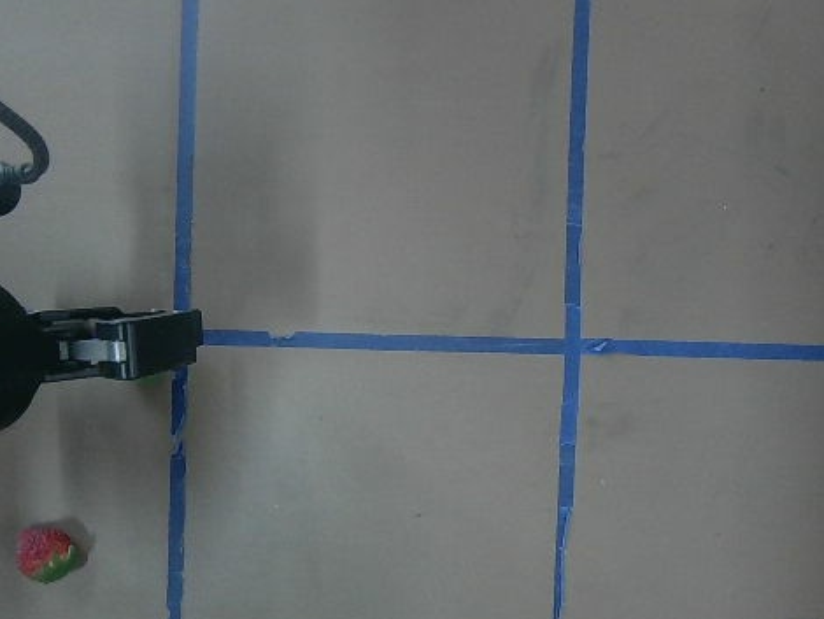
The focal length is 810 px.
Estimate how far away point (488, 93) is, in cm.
50.6
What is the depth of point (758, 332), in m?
0.514
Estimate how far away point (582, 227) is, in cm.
51.0
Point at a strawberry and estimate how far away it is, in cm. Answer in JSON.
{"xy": [48, 553], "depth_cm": 48.4}
